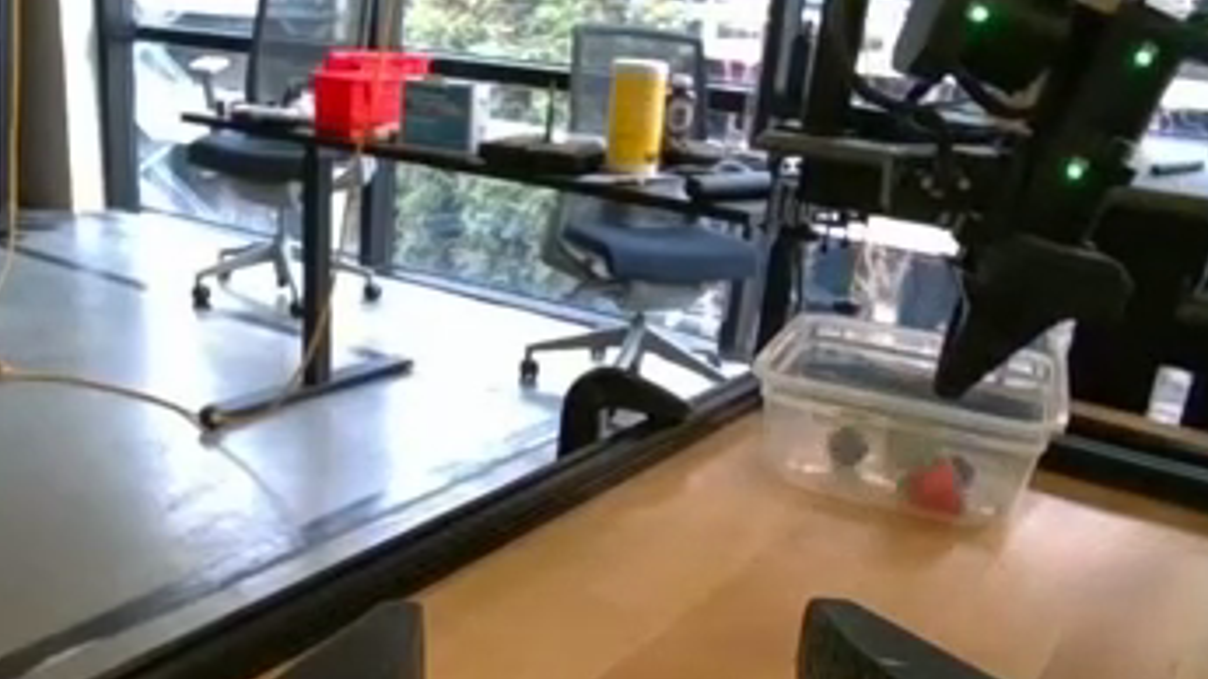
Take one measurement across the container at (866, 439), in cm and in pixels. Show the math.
True size ~ 14.6 cm
Opposite edges: (763, 404), (1049, 437)
Apparent size = sqrt((1049 - 763)**2 + (437 - 404)**2) = 288 px
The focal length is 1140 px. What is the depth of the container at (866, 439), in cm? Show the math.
Distance from the camera = focal length * true size / apparent size = 1140 * 14.6 / 288 = 57.8 cm
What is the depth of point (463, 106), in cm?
236.7
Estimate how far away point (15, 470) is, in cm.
261.1
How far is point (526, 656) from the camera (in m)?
0.467
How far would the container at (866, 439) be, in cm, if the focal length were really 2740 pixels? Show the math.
Distance from the camera = focal length * true size / apparent size = 2740 * 14.6 / 288 = 138.9 cm
